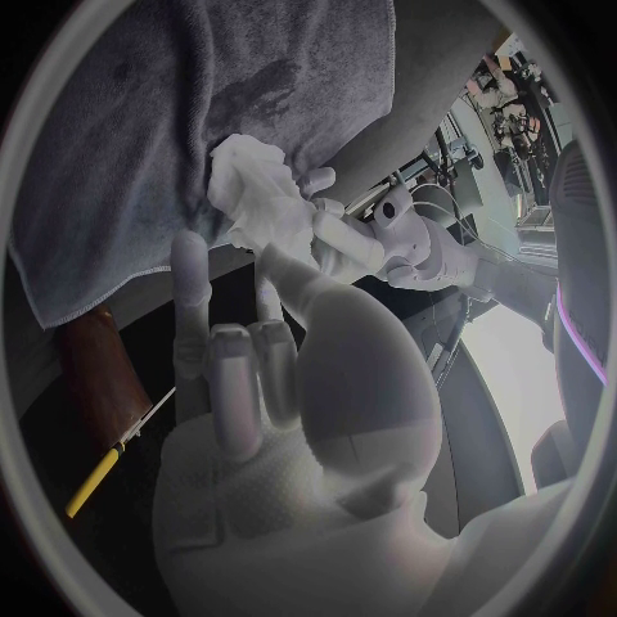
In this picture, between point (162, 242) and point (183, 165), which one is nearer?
point (183, 165)

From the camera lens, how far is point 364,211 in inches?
66.93

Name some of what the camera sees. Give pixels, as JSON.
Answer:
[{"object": "bunched mask", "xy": [256, 192]}, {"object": "brown holder", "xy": [91, 373]}]

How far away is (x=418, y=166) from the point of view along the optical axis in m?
0.874

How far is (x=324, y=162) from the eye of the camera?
8.49 inches

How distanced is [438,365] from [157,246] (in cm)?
93.2

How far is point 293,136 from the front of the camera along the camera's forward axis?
5.45 inches

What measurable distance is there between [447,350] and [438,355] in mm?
50

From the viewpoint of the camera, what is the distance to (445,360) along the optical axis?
59.8 cm

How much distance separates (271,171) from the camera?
0.389 ft

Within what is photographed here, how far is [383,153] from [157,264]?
439 mm

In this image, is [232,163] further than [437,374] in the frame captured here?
No

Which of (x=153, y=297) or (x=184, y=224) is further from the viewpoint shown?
(x=153, y=297)

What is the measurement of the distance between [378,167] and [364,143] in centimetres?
19.0

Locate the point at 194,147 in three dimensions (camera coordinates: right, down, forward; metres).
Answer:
(-0.069, -0.081, 0.077)

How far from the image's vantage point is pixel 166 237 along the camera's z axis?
136 mm

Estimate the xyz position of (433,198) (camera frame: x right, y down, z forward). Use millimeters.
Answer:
(939, -638, 952)

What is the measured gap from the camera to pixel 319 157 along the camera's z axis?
197mm
